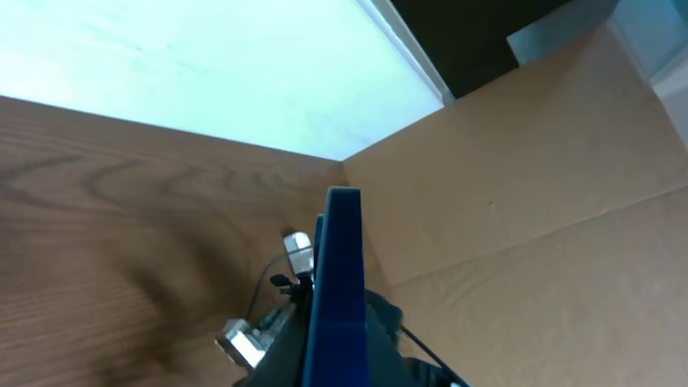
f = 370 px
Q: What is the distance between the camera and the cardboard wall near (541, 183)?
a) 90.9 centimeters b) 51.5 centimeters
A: a
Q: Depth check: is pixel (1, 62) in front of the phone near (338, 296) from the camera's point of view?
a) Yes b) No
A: b
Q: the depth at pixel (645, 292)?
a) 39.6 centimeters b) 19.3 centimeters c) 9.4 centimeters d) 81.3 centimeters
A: d
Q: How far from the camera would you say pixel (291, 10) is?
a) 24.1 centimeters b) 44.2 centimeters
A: b
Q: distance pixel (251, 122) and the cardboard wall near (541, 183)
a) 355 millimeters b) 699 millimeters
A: b
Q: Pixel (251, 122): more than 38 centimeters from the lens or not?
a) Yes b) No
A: a
